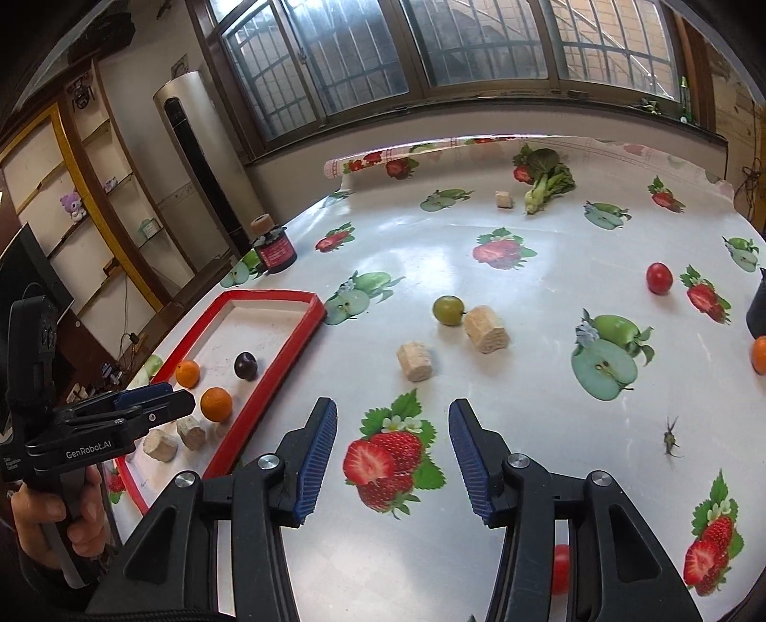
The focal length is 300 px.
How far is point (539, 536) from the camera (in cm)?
4.7
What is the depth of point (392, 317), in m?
0.288
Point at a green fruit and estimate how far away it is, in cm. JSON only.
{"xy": [602, 368], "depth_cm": 18.3}
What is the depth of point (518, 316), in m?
0.243
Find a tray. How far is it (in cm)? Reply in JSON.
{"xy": [272, 325], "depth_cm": 33.7}
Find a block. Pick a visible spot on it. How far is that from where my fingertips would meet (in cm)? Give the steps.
Where the fingertips would meet: at (393, 410), depth ≈ 12.9 cm
Block: at (485, 329), depth ≈ 21.4 cm
Ahead = object depth - fingertip depth = 21.4 - 12.9 = 8.5 cm
Right of the fingertips ≈ 7.0 cm
Down from the fingertips ≈ -3.7 cm
Total distance = √(ahead² + right² + down²) = √(8.5² + 7.0² + (-3.7)²) = 11.6 cm
